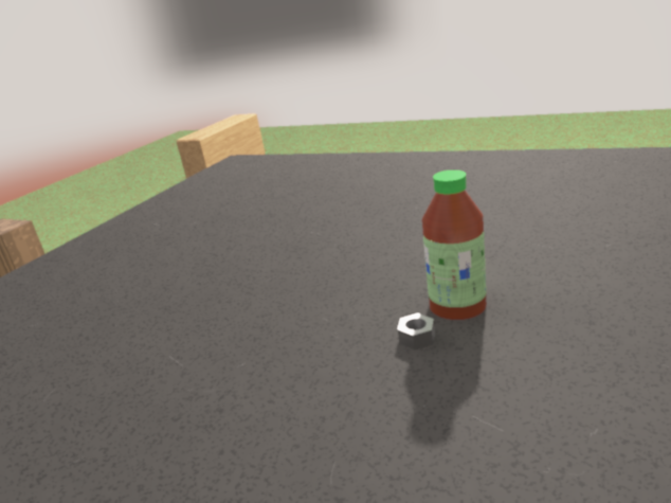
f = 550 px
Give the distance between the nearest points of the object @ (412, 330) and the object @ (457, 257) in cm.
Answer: 2.7
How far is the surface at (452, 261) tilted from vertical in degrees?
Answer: 0
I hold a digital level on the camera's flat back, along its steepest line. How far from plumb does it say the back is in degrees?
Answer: 25
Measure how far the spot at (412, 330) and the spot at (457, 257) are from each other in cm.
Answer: 8.1
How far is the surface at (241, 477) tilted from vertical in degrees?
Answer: 90
